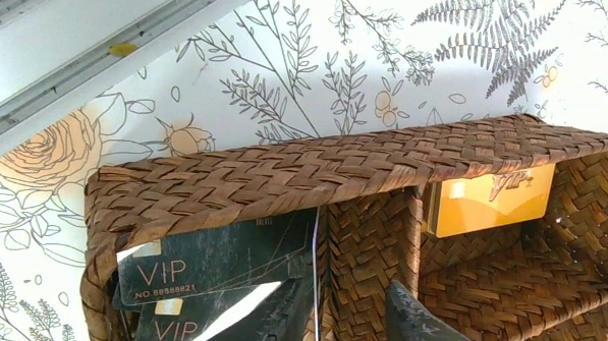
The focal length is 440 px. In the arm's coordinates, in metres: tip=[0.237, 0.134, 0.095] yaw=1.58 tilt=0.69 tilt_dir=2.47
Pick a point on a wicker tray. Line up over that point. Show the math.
Wicker tray: pixel (353, 168)
Where the gripper would land: (276, 228)
Gap right in the picture ≈ 0.013 m
Gap up in the picture ≈ 0.036 m
Picture right, in the arm's axes = (cos(yaw), sin(yaw)) = (cos(1.58), sin(1.58)) = (-0.009, 1.000)
Picture up, in the arm's axes = (-sin(yaw), cos(yaw)) = (-1.000, -0.009)
Move = gap right · picture right + gap up · picture up = 0.013 · (-0.009, 1.000) + 0.036 · (-1.000, -0.009) = (-0.036, 0.013) m
Goal = tip + move = (0.237, 0.134) + (-0.036, 0.013) = (0.201, 0.147) m
Distance to move = √((-0.036)² + 0.013²) = 0.038 m
Lined up already (within 0.02 m)? 0.038 ≥ 0.02, so no
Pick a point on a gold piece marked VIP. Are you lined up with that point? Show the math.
Gold piece marked VIP: pixel (491, 199)
Where the gripper would land: (276, 228)
Gap right in the picture ≈ 0.122 m
Gap up in the picture ≈ 0.002 m
Picture right, in the arm's axes = (cos(yaw), sin(yaw)) = (cos(1.58), sin(1.58)) = (-0.009, 1.000)
Picture up, in the arm's axes = (-sin(yaw), cos(yaw)) = (-1.000, -0.009)
Move = gap right · picture right + gap up · picture up = 0.122 · (-0.009, 1.000) + 0.002 · (-1.000, -0.009) = (-0.003, 0.122) m
Goal = tip + move = (0.237, 0.134) + (-0.003, 0.122) = (0.234, 0.256) m
Distance to move = √((-0.003)² + 0.122²) = 0.122 m
Lined up (within 0.02 m)? 0.122 ≥ 0.02, so no
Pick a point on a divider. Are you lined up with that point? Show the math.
Divider: pixel (347, 291)
Where the gripper would land: (276, 228)
Gap right in the picture ≈ 0.034 m
Gap up in the picture ≈ -0.038 m
Picture right, in the arm's axes = (cos(yaw), sin(yaw)) = (cos(1.58), sin(1.58)) = (-0.009, 1.000)
Picture up, in the arm's axes = (-sin(yaw), cos(yaw)) = (-1.000, -0.009)
Move = gap right · picture right + gap up · picture up = 0.034 · (-0.009, 1.000) + (-0.038) · (-1.000, -0.009) = (0.038, 0.034) m
Goal = tip + move = (0.237, 0.134) + (0.038, 0.034) = (0.275, 0.168) m
Distance to move = √(0.038² + 0.034²) = 0.051 m
Lined up (within 0.02 m)? 0.051 ≥ 0.02, so no
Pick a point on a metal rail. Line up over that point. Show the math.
Metal rail: pixel (69, 56)
Where the gripper would land: (276, 228)
Gap right in the picture ≈ -0.073 m
Gap up in the picture ≈ 0.075 m
Picture right, in the arm's axes = (cos(yaw), sin(yaw)) = (cos(1.58), sin(1.58)) = (-0.009, 1.000)
Picture up, in the arm's axes = (-sin(yaw), cos(yaw)) = (-1.000, -0.009)
Move = gap right · picture right + gap up · picture up = -0.073 · (-0.009, 1.000) + 0.075 · (-1.000, -0.009) = (-0.074, -0.074) m
Goal = tip + move = (0.237, 0.134) + (-0.074, -0.074) = (0.163, 0.060) m
Distance to move = √((-0.074)² + (-0.074)²) = 0.105 m
Lined up already (within 0.02 m)? 0.105 ≥ 0.02, so no
